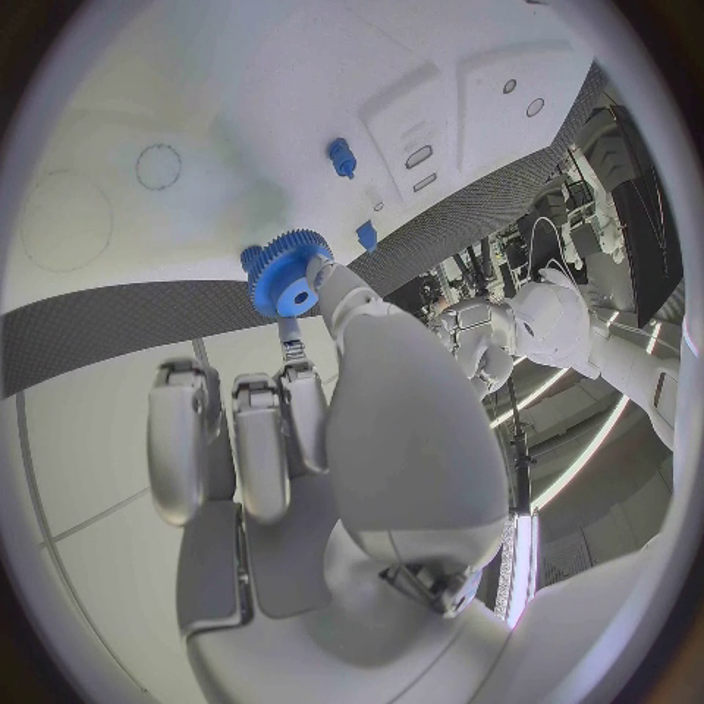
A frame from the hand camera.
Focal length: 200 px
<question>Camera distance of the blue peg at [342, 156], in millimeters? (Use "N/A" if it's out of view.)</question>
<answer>101 mm</answer>
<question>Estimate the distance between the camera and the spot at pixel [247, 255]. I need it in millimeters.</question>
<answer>152 mm</answer>
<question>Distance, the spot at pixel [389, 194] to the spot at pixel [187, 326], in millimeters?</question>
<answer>282 mm</answer>
